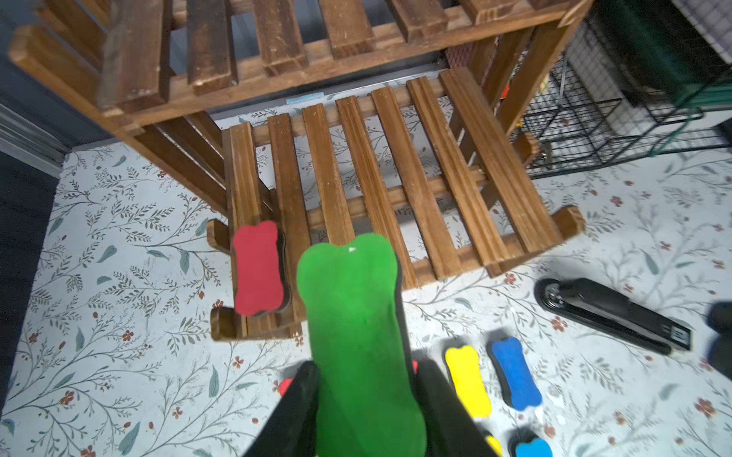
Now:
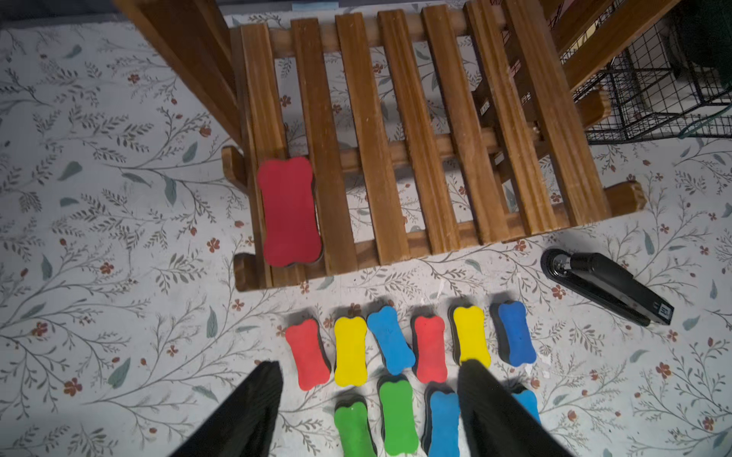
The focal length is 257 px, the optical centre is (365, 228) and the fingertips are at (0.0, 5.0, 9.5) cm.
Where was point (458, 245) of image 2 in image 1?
[414, 282]
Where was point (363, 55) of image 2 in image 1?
[323, 134]
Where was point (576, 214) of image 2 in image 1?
[526, 242]
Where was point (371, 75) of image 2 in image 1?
[330, 148]
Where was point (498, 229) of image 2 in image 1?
[450, 263]
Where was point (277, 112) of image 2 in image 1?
[255, 187]
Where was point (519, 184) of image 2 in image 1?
[467, 220]
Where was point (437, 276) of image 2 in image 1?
[428, 317]
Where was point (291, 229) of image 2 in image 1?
[259, 281]
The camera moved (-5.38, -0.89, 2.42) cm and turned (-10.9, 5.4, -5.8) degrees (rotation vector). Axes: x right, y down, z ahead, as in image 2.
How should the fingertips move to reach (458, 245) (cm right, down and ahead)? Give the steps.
Match in image 1: (414, 282)
Lens distortion: small
With the camera's turn undone = (414, 282) rotated by (10.9, -5.4, 5.8) degrees = (385, 235)
Shift in x = 385 - 458 = -73 px
Pixels from centre = 385 - 365 = 20 px
Depth = (focal length * move right - pixels from centre * move ahead) / shift = (257 * (-5.38) - 20 * 2.42) / (-73) = (-1382.66 - 48.4) / (-73) = -1431.06 / (-73) = 19.6 cm
Right of the camera = (x - centre x) * depth / focal length = (458 - 365) * 19.6 / 257 = 7.1 cm
Down from the camera = (y - centre y) * depth / focal length = (245 - 228) * 19.6 / 257 = 1.3 cm
Offset = (right, down, depth) - fingertips = (7.1, 1.3, 19.6) - (0.0, 5.0, 9.5) = (7.1, -3.7, 10.1) cm
If I closed now, would that point be between the fingertips? no
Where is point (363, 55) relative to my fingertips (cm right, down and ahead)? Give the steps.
Match in image 1: (323, 134)
Lens distortion: small
With the camera's turn undone = (323, 134) rotated by (10.9, -5.4, 5.8) degrees = (306, 65)
Shift in x = 306 - 363 = -57 px
Pixels from centre = 306 - 365 = -59 px
Depth = (focal length * move right - pixels from centre * move ahead) / shift = (257 * (-5.38) - (-59) * 2.42) / (-57) = (-1382.66 - (-142.78)) / (-57) = -1239.88 / (-57) = 21.8 cm
Right of the camera ~ -0.2 cm
Down from the camera ~ -13.8 cm
Offset = (right, down, depth) - fingertips = (-0.2, -13.8, 21.8) - (0.0, 5.0, 9.5) = (-0.2, -18.8, 12.3) cm
If I closed now, would that point be between the fingertips? no
